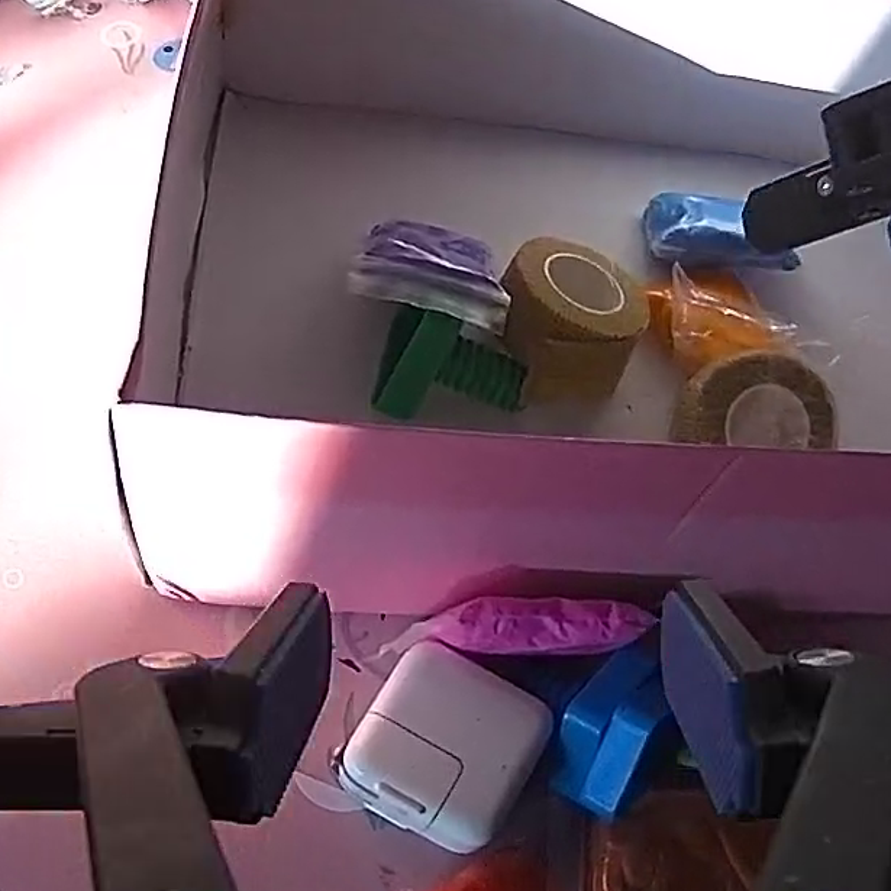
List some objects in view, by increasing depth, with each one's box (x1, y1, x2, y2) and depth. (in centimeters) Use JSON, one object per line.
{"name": "purple plastic packet", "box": [398, 597, 656, 656], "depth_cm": 27.2}
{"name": "tape roll", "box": [669, 351, 836, 451], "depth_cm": 33.0}
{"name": "tape roll", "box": [503, 236, 649, 401], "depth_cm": 33.2}
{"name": "blue plastic packet", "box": [643, 191, 800, 271], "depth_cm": 37.6}

